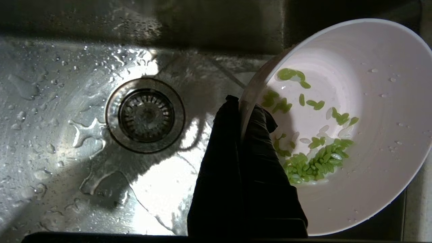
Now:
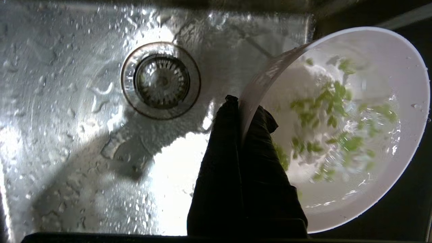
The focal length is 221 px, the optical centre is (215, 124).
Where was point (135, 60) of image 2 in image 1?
[120, 95]
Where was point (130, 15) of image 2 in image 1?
[117, 53]
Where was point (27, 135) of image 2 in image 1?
[0, 173]
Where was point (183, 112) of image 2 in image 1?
[167, 145]
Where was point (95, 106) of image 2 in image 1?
[76, 141]
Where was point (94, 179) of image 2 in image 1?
[72, 216]
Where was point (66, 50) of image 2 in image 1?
[50, 85]
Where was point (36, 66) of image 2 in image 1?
[17, 101]
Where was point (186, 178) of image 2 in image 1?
[170, 211]
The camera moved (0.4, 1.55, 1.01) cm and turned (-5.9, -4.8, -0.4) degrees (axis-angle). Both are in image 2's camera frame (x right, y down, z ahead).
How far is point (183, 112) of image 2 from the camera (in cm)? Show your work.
In image 1: (167, 145)
Lens distortion: small
Without the rotation = (167, 145) rotated by (5.9, 4.8, 0.4) degrees = (186, 122)
Shift in y = 122 − 112 = 10 px
Pixels from centre = 122 − 124 = -2 px
Depth = (focal length × move down − pixels from centre × move ahead) / shift = (221 × 1.55 − (-2) × 1.01) / 10 = (342.55 − (-2.02)) / 10 = 344.57 / 10 = 34.5 cm
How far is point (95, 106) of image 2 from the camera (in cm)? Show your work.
In image 1: (76, 141)
Lens distortion: small
Without the rotation = (76, 141) rotated by (5.9, 4.8, 0.4) degrees = (101, 117)
Shift in y = 117 − 106 = 11 px
Pixels from centre = 117 − 124 = -7 px
Depth = (focal length × move down − pixels from centre × move ahead) / shift = (221 × 1.55 − (-7) × 1.01) / 11 = (342.55 − (-7.07)) / 11 = 349.62 / 11 = 31.8 cm
